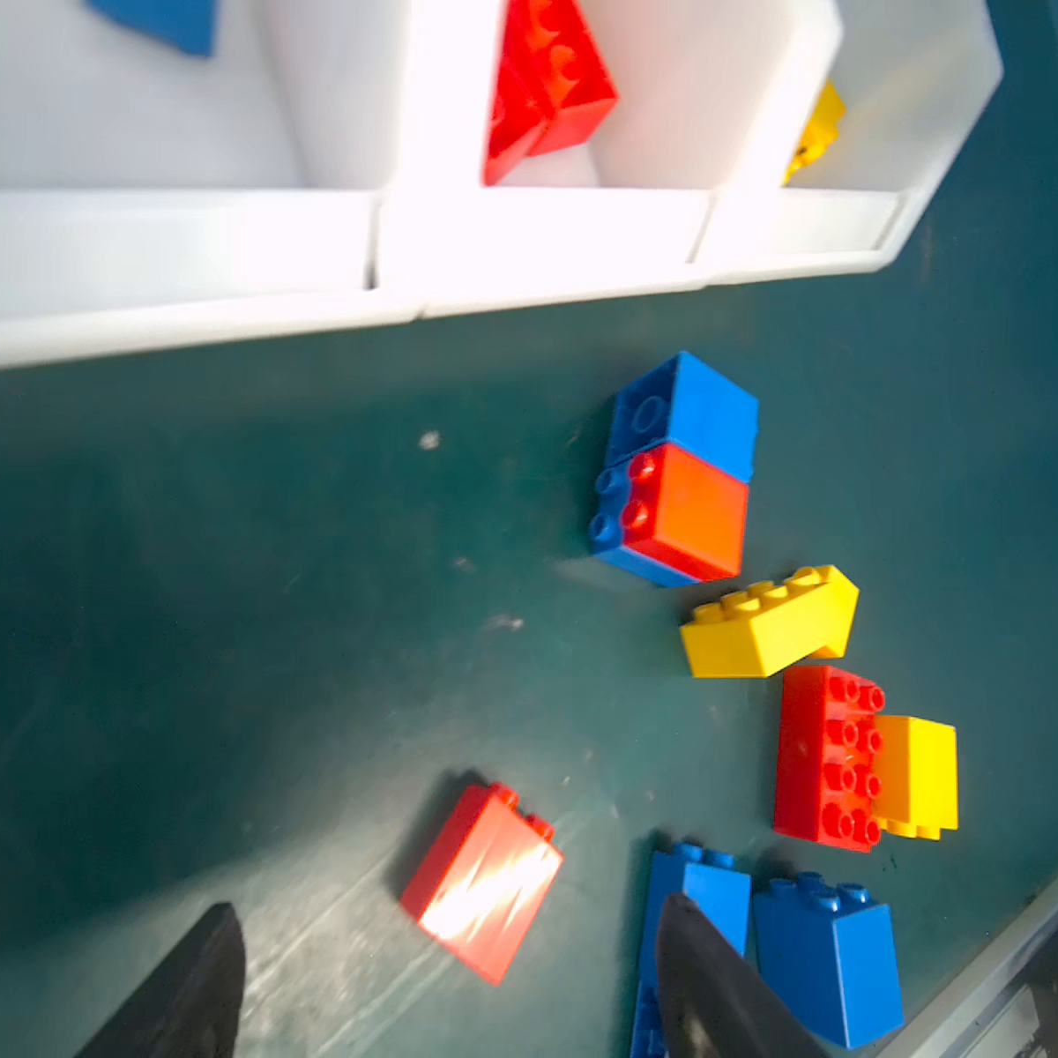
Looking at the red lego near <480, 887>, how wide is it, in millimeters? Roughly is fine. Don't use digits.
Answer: thirty-five millimetres
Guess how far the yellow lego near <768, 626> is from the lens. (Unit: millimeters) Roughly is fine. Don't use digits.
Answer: two hundred four millimetres
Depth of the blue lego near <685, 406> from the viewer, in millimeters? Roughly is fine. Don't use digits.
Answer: one hundred ninety-seven millimetres
